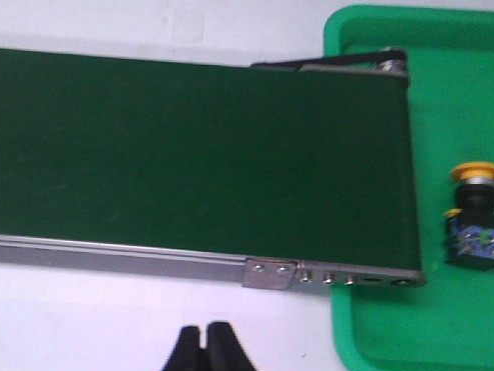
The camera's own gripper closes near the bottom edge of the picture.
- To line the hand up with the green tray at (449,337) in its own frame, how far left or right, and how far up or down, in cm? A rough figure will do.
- Go 17cm to the right and 13cm down.
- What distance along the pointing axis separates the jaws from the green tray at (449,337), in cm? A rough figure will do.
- I'd say 21cm.
